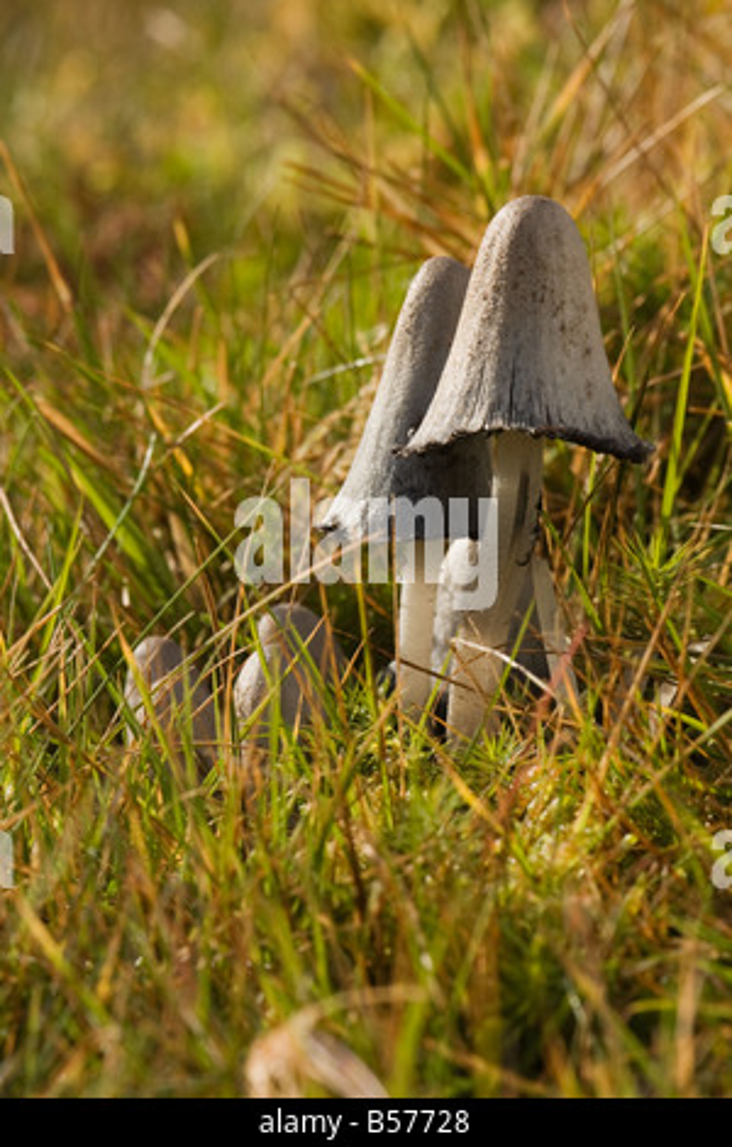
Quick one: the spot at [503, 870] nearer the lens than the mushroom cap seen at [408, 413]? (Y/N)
Y
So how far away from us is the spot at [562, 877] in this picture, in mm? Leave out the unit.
391
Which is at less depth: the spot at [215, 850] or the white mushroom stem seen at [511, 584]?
spot at [215, 850]
